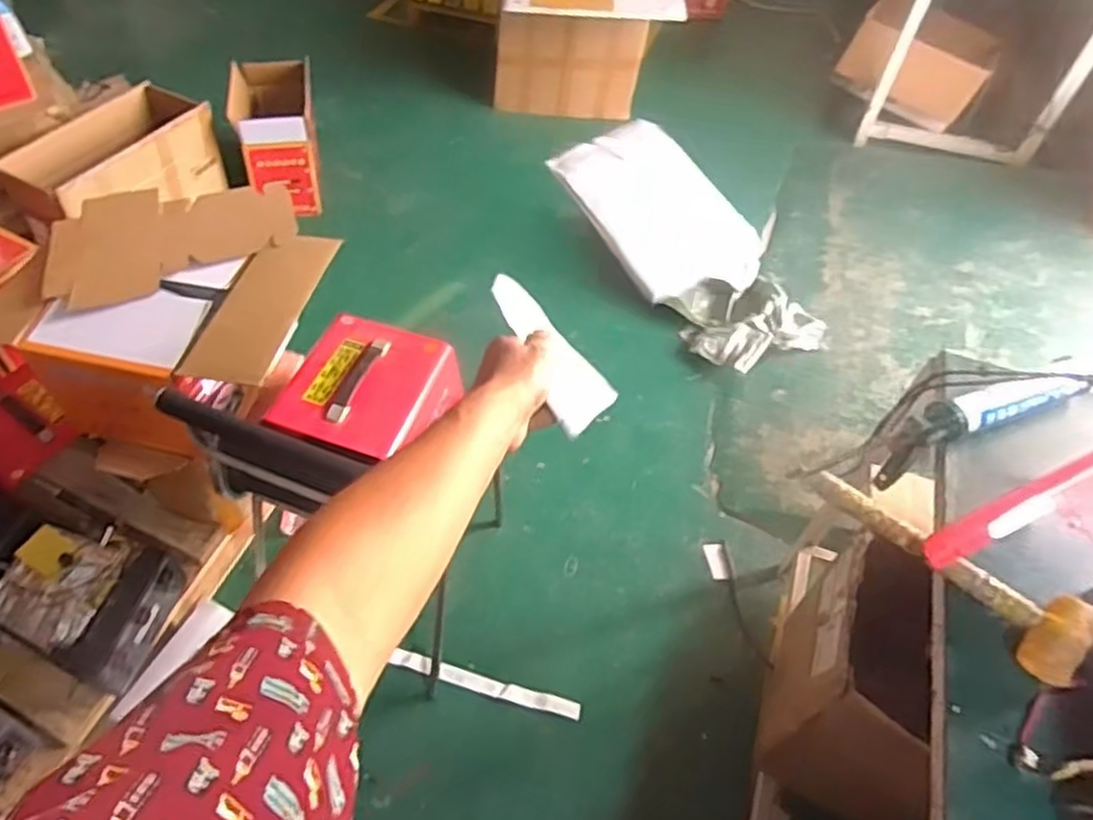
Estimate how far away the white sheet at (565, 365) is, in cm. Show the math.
Opposite edges: (493, 279), (609, 409)
Actual size ≈ 16.1 cm
Size in pixels = sqrt((609 - 493)^2 + (409 - 279)^2) = 174 px
Focal length ≈ 730 px
Depth = focal length * actual size / size in pixels = 730 * 16.1 / 174 = 67.5 cm
